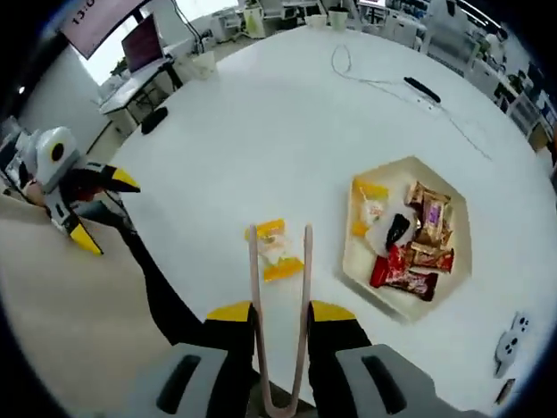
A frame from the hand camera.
more distant: the spot at (224, 186) or the spot at (423, 295):
spot at (224, 186)
viewer distance to the spot at (431, 135) (cm):
26.2
range to the spot at (272, 179) (cm):
27.7
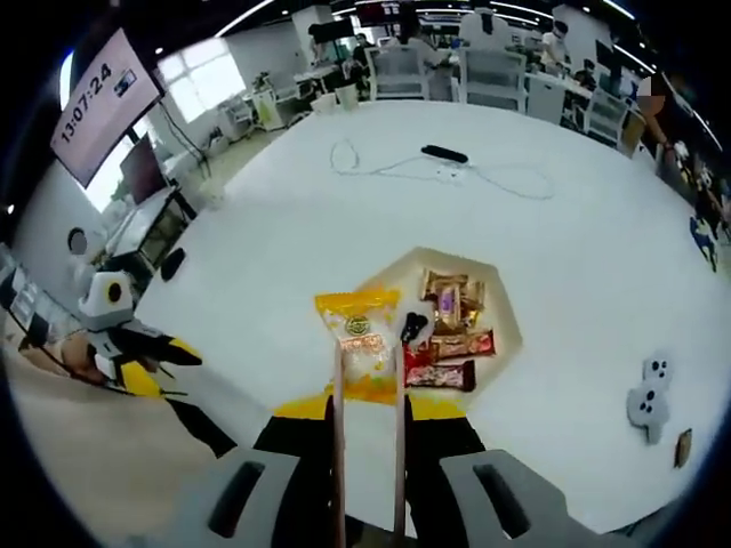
more distant: the spot at (361, 335) or the spot at (256, 416):
spot at (256, 416)
viewer distance to the spot at (427, 238) (cm):
37.7
range to the spot at (280, 361) (cm):
31.3
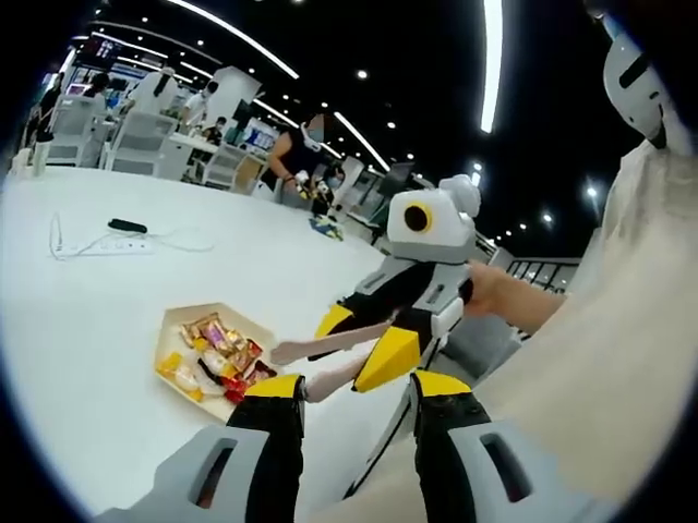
more distant: the spot at (199, 280) or the spot at (372, 195):
spot at (372, 195)
viewer distance to the spot at (238, 111) (cm):
269.1
range to the spot at (194, 160) (cm):
214.1
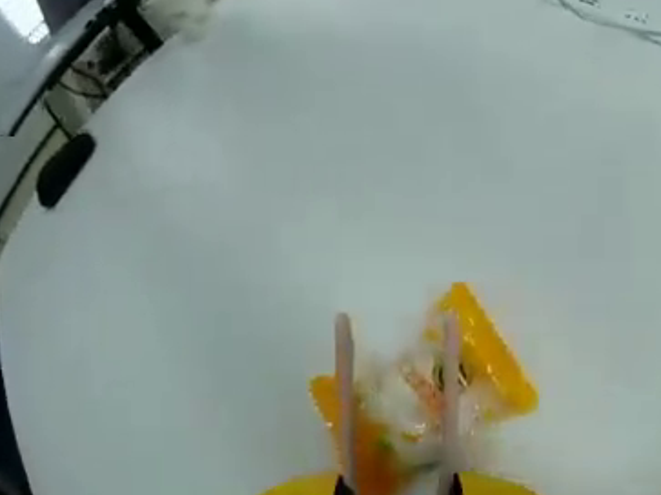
more distant: the spot at (428, 102) or the spot at (264, 415):
spot at (428, 102)
viewer distance to the spot at (268, 133) (cm):
24.5
range to the spot at (488, 222) (cm):
15.7
